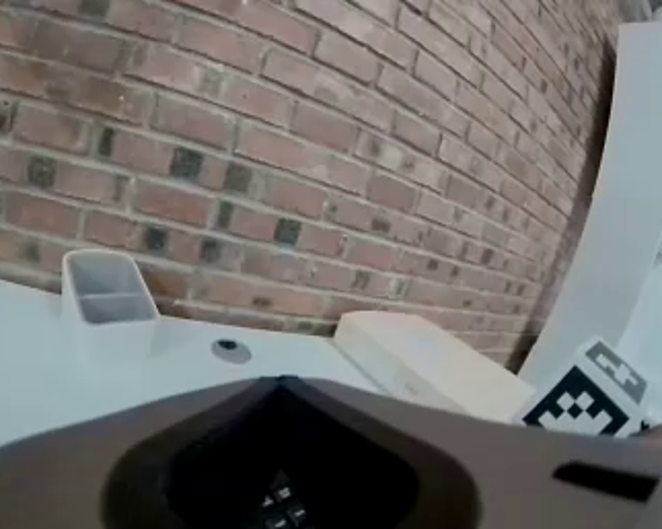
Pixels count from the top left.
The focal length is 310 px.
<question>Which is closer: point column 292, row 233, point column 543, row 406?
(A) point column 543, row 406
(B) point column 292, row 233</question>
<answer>A</answer>
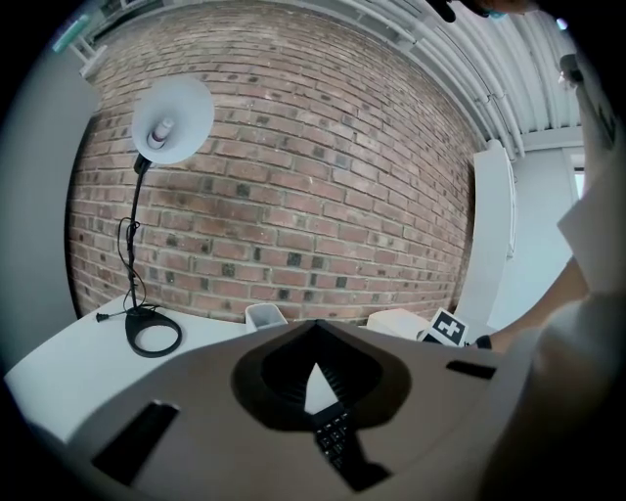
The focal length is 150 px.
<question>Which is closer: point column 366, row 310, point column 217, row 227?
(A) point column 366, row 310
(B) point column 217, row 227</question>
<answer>B</answer>
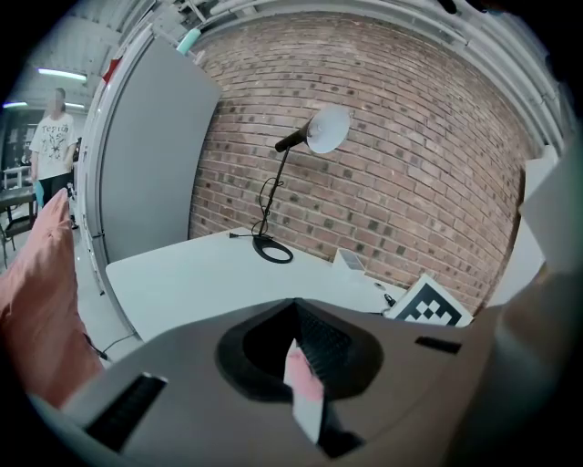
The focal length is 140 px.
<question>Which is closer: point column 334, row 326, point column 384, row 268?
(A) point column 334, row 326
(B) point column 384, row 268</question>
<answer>A</answer>
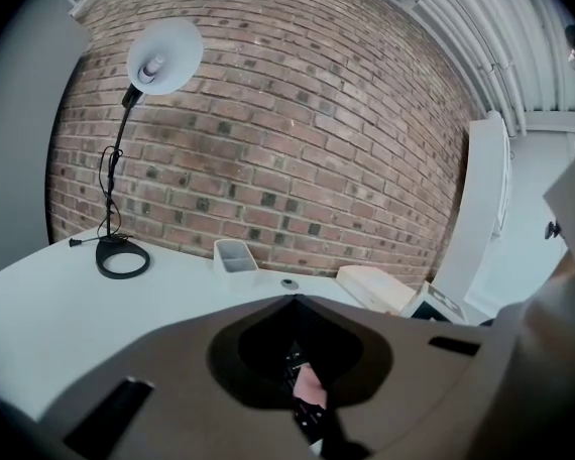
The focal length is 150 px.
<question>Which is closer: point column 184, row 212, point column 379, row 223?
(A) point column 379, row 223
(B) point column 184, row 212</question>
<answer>B</answer>
